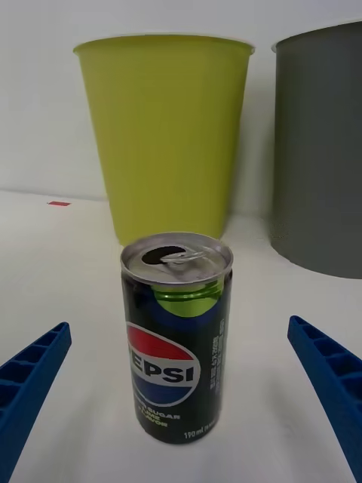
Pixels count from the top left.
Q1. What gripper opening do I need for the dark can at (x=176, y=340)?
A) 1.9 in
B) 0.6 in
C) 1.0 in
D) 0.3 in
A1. A)

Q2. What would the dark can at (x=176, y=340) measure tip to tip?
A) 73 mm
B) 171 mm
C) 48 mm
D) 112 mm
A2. D)

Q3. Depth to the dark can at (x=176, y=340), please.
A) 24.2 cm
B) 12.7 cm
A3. B)

